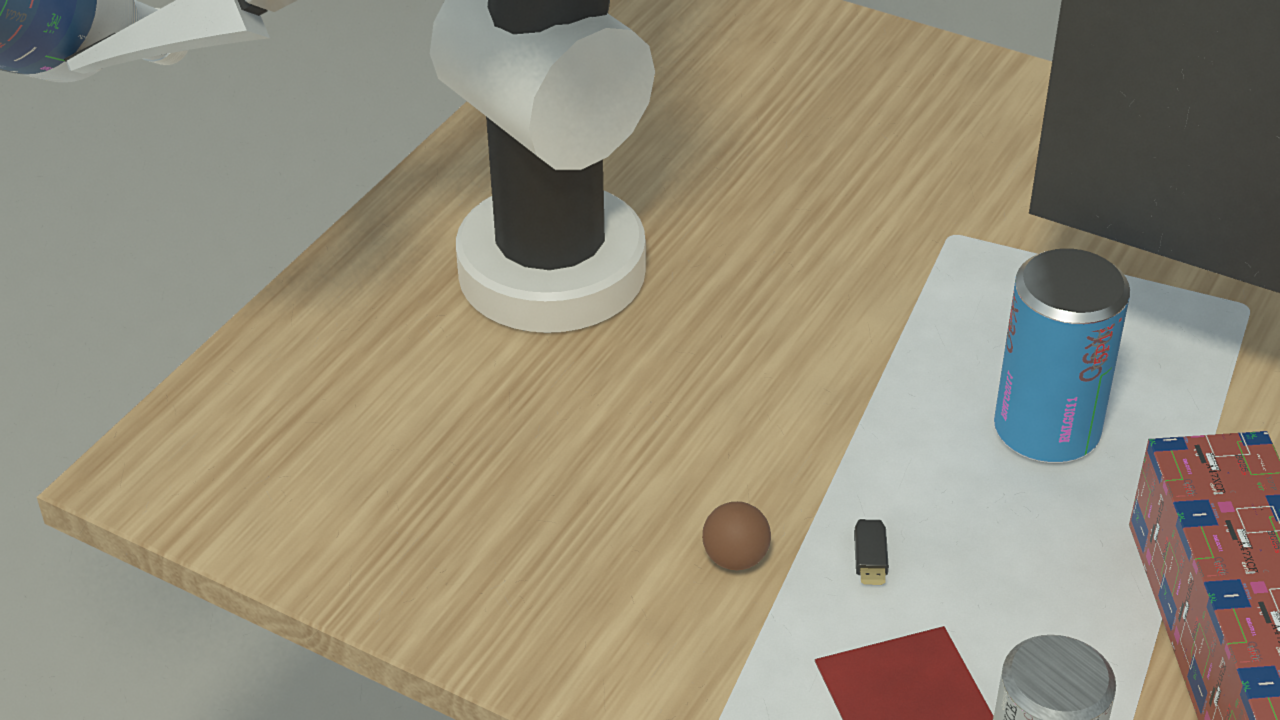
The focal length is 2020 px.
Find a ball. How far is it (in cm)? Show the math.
Position in the image: (736, 535)
Edge pixels: (702, 535), (770, 535)
Size in pixels = 770 - 702 = 68 px
Physical size ~ 3.9 cm
Depth = focal length * physical size / size in pixels = 2020 * 3.9 / 68 = 115.9 cm
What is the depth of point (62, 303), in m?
2.562
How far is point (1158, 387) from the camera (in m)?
1.283
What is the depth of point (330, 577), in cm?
117.4
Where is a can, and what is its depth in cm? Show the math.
Position in the image: (1060, 354)
Edge pixels: (1045, 462), (1078, 249)
Size in pixels = sqrt((1078 - 1045)**2 + (462 - 249)**2) = 216 px
Physical size ~ 13.3 cm
Depth = focal length * physical size / size in pixels = 2020 * 13.3 / 216 = 124.4 cm
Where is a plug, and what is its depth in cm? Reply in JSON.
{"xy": [871, 551], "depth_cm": 116.9}
